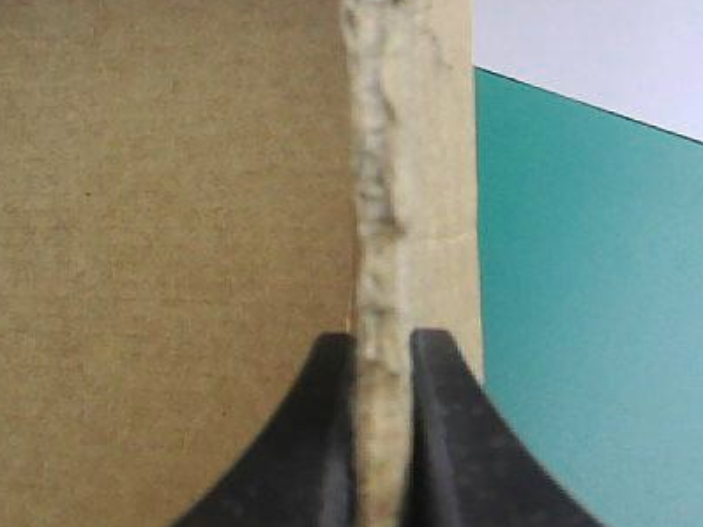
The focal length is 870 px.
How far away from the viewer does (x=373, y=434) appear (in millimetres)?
98

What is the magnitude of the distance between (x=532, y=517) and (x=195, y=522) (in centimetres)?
2.9

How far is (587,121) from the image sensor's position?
0.59 m

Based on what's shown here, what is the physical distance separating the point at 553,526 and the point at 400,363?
2.8 cm

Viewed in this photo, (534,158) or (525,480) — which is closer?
(525,480)

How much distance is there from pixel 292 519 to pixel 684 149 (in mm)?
543

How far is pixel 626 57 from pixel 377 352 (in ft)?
5.59

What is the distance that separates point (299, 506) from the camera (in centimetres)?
7.9

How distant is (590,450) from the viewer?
473 mm

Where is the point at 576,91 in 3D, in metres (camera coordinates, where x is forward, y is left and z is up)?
(1.644, -0.433, 0.330)

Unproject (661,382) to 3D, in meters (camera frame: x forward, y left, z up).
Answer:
(0.484, -0.169, -0.064)

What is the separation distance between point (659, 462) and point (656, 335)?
2.84 inches

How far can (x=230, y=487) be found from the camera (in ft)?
0.27

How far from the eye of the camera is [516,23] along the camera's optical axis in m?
1.78

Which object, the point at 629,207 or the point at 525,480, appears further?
the point at 629,207

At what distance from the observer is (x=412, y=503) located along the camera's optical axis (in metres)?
0.10

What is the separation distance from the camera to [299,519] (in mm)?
77

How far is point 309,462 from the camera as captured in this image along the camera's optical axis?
0.09 metres

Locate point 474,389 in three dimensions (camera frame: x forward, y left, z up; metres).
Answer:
(0.102, -0.014, -0.014)

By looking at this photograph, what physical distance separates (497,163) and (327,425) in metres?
0.51
